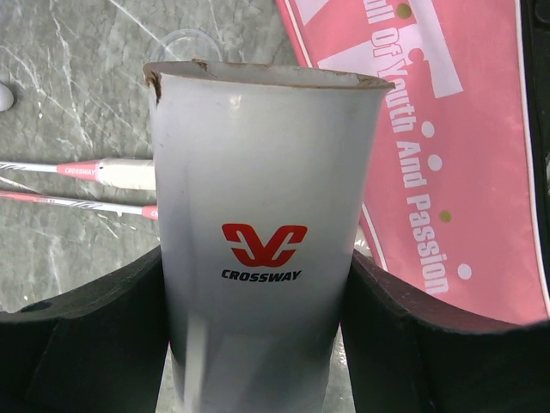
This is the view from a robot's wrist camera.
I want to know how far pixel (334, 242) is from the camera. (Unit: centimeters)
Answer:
9.2 centimeters.
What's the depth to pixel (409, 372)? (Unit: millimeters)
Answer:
67 millimeters or so.
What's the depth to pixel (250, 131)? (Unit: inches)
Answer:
2.8 inches.
